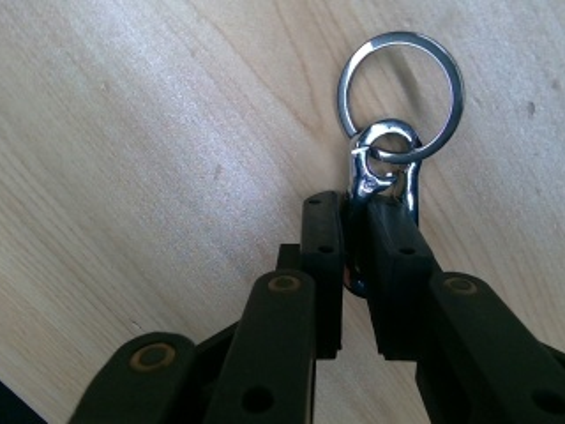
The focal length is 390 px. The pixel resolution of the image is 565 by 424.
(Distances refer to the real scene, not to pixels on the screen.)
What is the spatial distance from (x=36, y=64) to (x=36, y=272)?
0.06 m

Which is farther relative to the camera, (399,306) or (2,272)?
(2,272)

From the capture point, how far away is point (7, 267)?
0.397 feet

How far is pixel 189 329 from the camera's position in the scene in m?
0.12

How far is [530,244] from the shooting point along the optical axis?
10.2cm

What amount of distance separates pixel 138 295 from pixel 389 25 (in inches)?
4.03

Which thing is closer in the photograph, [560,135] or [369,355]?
[560,135]

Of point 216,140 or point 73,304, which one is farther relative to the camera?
point 73,304

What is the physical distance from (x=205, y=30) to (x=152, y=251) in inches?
2.43

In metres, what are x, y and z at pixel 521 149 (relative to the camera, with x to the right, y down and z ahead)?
(0.063, -0.016, 0.095)

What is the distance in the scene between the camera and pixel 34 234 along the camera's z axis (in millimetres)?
117

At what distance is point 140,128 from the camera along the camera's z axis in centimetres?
10.4

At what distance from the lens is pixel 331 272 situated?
0.235 feet

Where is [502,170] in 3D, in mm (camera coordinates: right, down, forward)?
(59, -11, 97)

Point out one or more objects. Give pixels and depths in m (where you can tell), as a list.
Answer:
- silver clasp [382,159]: 0.083 m
- round key ring [401,94]

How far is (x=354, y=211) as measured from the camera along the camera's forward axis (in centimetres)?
8.6

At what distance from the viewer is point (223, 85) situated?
0.10 m

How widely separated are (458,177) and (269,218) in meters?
0.05
